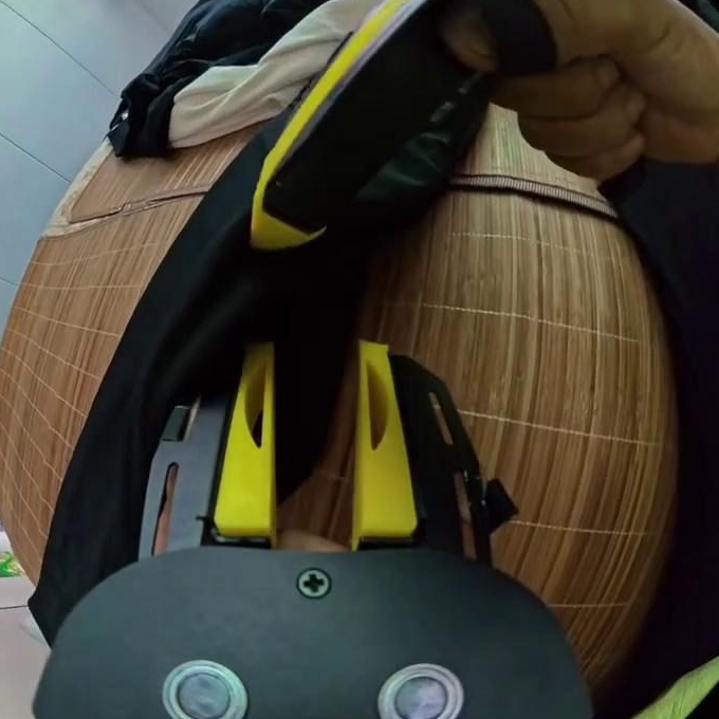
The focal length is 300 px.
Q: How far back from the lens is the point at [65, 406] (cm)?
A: 34.3 cm
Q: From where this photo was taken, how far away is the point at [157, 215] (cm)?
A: 37.5 cm
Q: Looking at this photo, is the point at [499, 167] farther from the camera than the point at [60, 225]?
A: No
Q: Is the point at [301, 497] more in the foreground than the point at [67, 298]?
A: Yes
